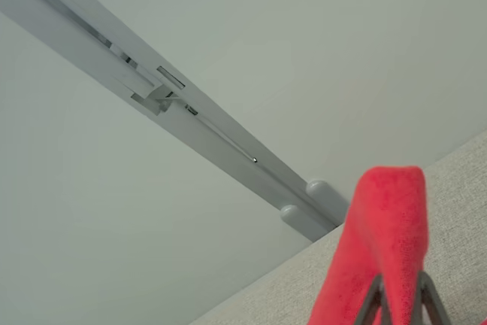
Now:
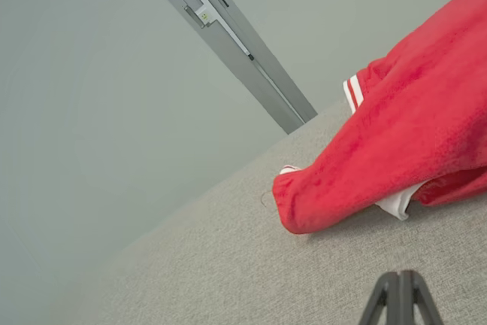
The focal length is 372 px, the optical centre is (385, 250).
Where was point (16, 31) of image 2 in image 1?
out of view
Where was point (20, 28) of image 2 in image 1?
out of view
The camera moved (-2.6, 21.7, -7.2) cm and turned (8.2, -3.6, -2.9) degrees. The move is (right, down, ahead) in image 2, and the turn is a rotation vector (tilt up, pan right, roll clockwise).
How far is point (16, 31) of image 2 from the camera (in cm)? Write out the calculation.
Match in image 1: out of view, so can't triangulate
Depth ~ 52.5 cm
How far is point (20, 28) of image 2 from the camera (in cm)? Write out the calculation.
Match in image 1: out of view, so can't triangulate
Depth ~ 52.5 cm
